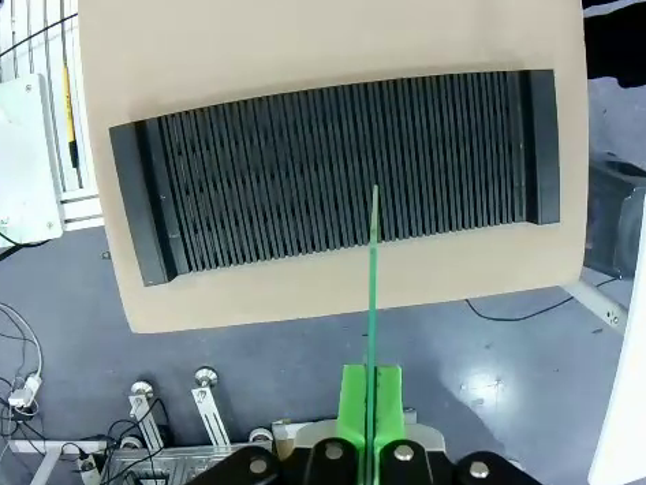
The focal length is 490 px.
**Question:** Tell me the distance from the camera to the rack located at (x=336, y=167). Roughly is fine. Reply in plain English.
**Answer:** 0.5 m from the camera.

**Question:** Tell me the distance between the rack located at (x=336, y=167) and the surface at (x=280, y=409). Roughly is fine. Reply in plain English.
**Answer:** Roughly 1.3 m.

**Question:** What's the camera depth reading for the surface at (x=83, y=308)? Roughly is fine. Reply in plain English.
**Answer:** It's about 1.5 m away.

